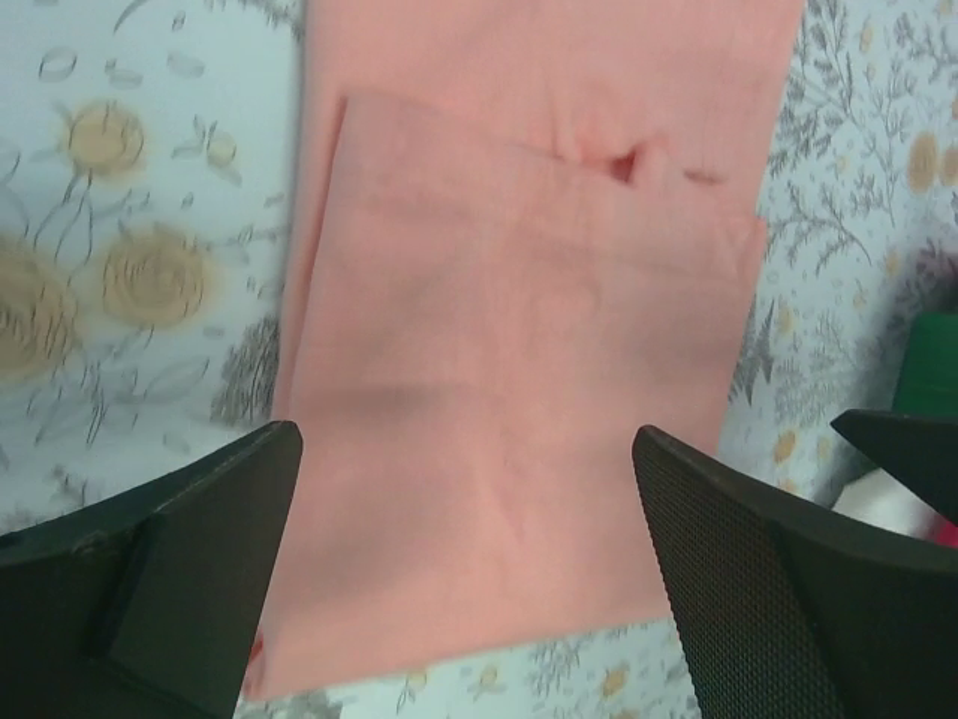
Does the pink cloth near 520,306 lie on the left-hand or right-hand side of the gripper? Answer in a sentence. The lateral correction needed for the pink cloth near 520,306 is to the right.
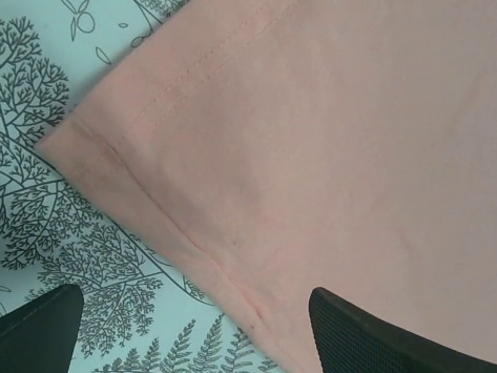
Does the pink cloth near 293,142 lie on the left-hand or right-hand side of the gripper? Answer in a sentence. The lateral correction needed for the pink cloth near 293,142 is to the right.
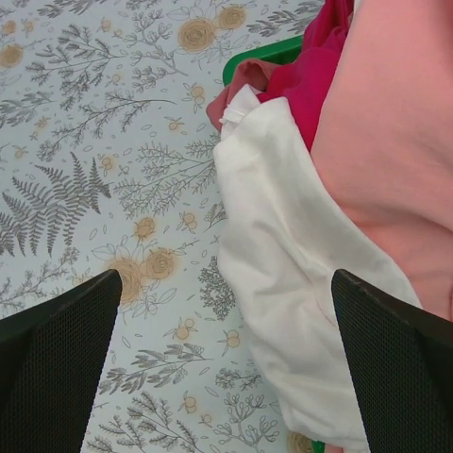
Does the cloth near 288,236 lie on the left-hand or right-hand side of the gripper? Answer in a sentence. The lateral correction needed for the cloth near 288,236 is to the right.
